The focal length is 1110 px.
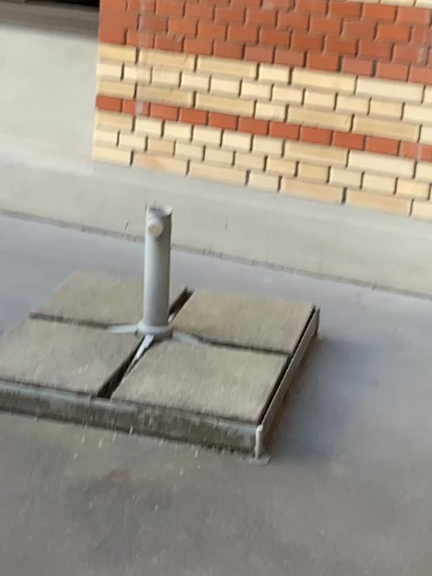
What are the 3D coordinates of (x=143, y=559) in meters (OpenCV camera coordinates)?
(-0.16, 0.58, 2.50)

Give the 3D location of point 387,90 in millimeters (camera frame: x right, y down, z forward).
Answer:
(630, -718, 3999)

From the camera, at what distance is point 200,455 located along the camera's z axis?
2.94 meters

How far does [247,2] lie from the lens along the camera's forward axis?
414 centimetres

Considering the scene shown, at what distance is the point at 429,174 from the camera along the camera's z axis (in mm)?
4048

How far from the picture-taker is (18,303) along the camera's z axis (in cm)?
386

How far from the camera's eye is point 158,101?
4.42m

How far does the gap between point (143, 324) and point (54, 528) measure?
958 millimetres

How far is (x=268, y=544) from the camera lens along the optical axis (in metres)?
2.58

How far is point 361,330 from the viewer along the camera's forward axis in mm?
3787

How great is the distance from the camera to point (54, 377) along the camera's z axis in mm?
3127

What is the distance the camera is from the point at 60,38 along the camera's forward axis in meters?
4.73

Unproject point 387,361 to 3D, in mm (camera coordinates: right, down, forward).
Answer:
(544, 230, 3560)
